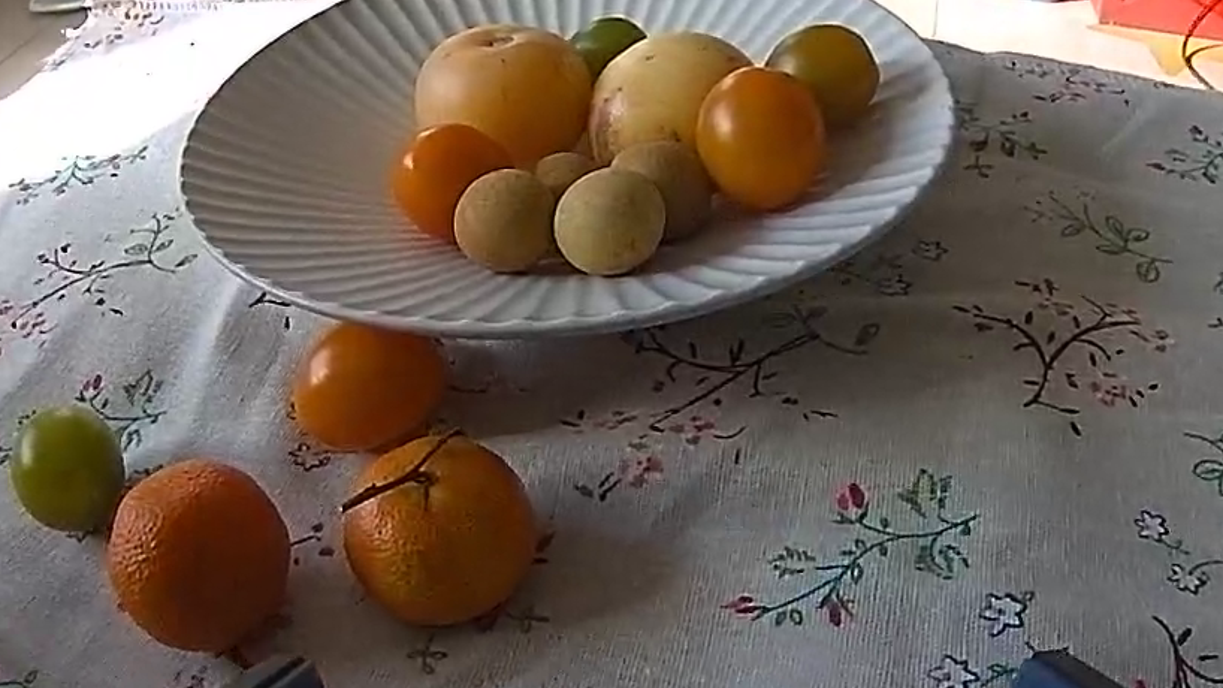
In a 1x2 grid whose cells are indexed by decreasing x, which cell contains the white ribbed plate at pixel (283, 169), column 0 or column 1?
column 1
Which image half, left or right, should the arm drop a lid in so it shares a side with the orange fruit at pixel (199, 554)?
left
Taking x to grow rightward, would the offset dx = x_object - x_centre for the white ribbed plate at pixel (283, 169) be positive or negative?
negative
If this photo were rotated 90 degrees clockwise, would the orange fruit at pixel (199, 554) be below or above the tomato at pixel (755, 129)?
above
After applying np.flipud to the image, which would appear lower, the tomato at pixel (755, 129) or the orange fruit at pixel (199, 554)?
the tomato
